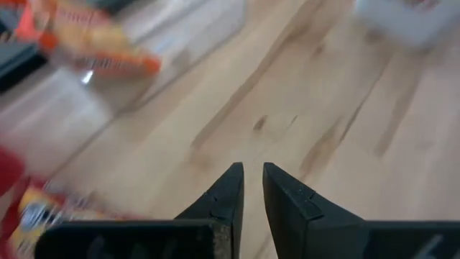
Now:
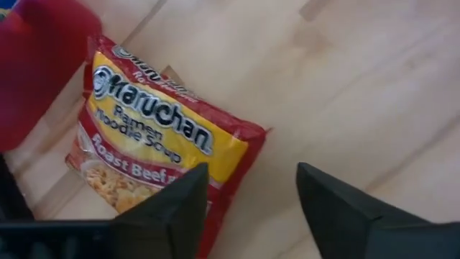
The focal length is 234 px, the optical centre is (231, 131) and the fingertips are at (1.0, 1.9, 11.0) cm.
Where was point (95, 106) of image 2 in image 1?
[20, 239]
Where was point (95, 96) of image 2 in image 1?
[21, 230]
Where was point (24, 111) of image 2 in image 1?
out of view
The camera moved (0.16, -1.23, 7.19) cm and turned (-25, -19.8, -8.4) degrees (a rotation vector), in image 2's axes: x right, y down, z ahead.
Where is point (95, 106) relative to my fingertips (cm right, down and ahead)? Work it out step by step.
Match in image 1: (20, 239)
Lens distortion: small
Without the rotation = (20, 239) rotated by (25, 19.8, 8.4) degrees = (140, 102)
Shift in x = 140 - 95 = 45 px
Pixels from centre = 140 - 231 = -91 px
Depth = (focal length * move right - pixels from centre * move ahead) / shift = (234 * 0.16 - (-91) * 7.19) / 45 = (37.44 - (-654.29)) / 45 = 691.73 / 45 = 15.4 cm
Right of the camera ~ -9.1 cm
Down from the camera ~ -1.7 cm
Offset = (right, down, depth) - fingertips = (-9.1, -1.7, 15.4) - (1.0, 1.9, 11.0) = (-10.1, -3.6, 4.4) cm
Between the fingers? no
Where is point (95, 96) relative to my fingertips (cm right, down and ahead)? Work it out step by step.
Match in image 1: (21, 230)
Lens distortion: small
Without the rotation = (21, 230) rotated by (25, 19.8, 8.4) degrees = (140, 95)
Shift in x = 140 - 95 = 45 px
Pixels from centre = 140 - 231 = -91 px
Depth = (focal length * move right - pixels from centre * move ahead) / shift = (234 * 0.16 - (-91) * 7.19) / 45 = (37.44 - (-654.29)) / 45 = 691.73 / 45 = 15.4 cm
Right of the camera = (x - centre x) * depth / focal length = (95 - 231) * 15.4 / 234 = -9.0 cm
Down from the camera = (y - centre y) * depth / focal length = (96 - 131) * 15.4 / 234 = -2.3 cm
Offset = (right, down, depth) - fingertips = (-9.0, -2.3, 15.4) - (1.0, 1.9, 11.0) = (-10.0, -4.2, 4.4) cm
Between the fingers? no
